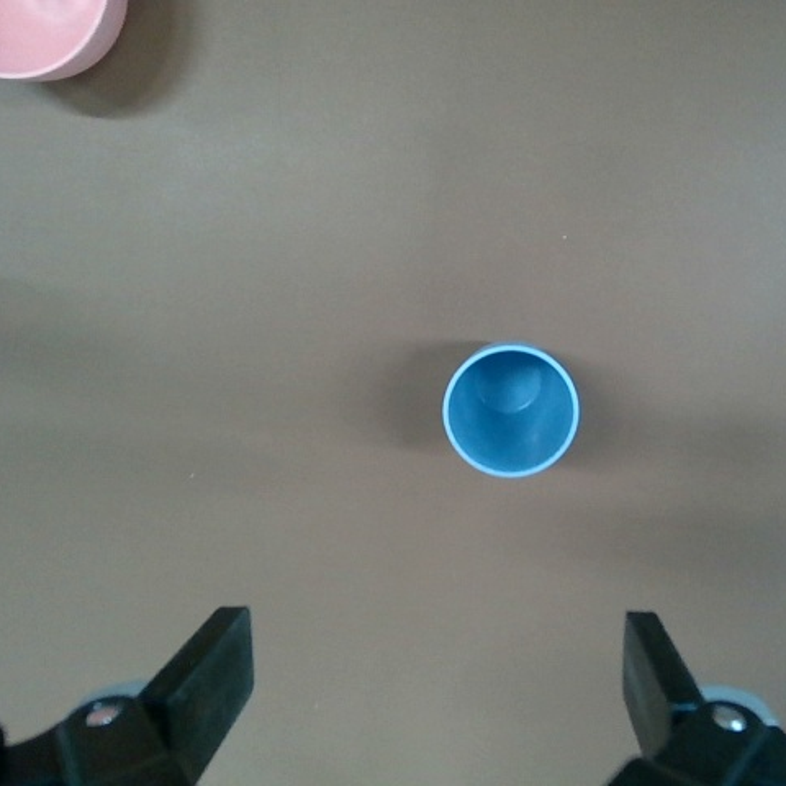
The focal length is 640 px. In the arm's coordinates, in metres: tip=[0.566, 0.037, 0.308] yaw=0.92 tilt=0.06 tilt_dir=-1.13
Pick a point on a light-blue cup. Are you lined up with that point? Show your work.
Light-blue cup: pixel (511, 402)
Going straight down, the gripper lands at: (477, 412)
Gap right in the image ≈ 0.024 m
Gap up in the image ≈ 0.001 m
Image right, in the arm's axes = (cos(yaw), sin(yaw)) = (cos(0.92), sin(0.92)) = (0.606, 0.796)
Image up, in the arm's axes = (-sin(yaw), cos(yaw)) = (-0.796, 0.606)
Move = gap right * image right + gap up * image up = 0.024 * (0.606, 0.796) + 0.001 * (-0.796, 0.606) = (0.014, 0.020) m
Target = tip + move = (0.566, 0.037) + (0.014, 0.020) = (0.580, 0.057) m
Length of the move = sqrt(0.014^2 + 0.020^2) = 0.024 m
Lined up (within 0.02 m)? 0.024 >= 0.02, so no
